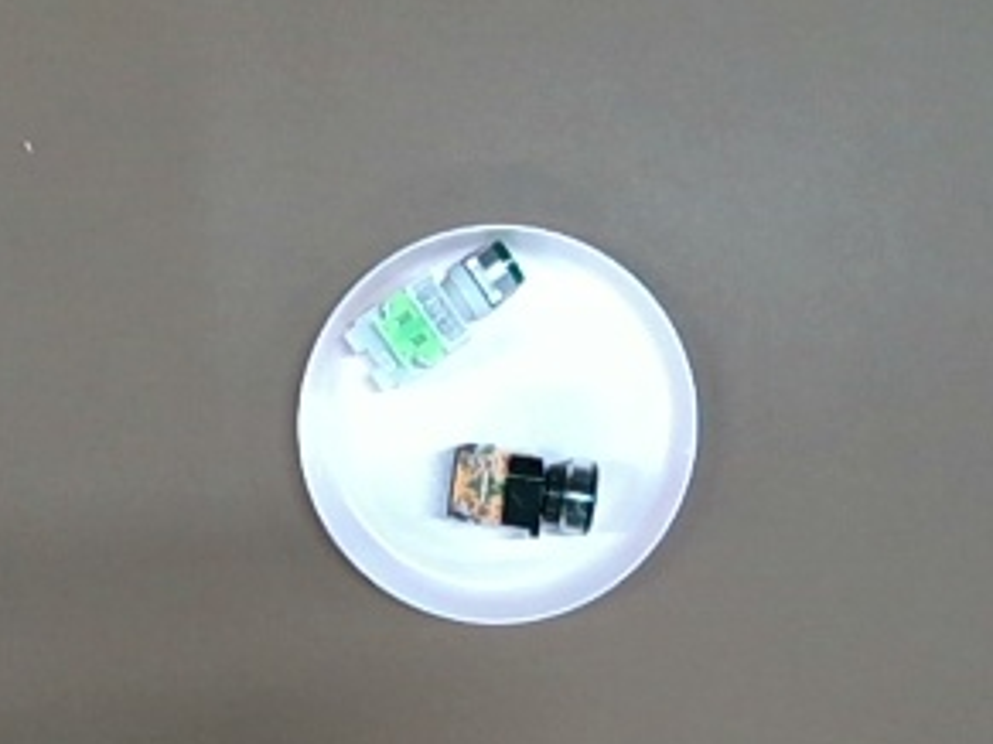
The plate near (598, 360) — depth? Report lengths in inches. 24.4in.
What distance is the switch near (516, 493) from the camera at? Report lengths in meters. 0.610m.
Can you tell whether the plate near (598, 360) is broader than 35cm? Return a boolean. False
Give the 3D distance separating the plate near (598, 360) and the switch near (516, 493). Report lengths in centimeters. 7.4cm.
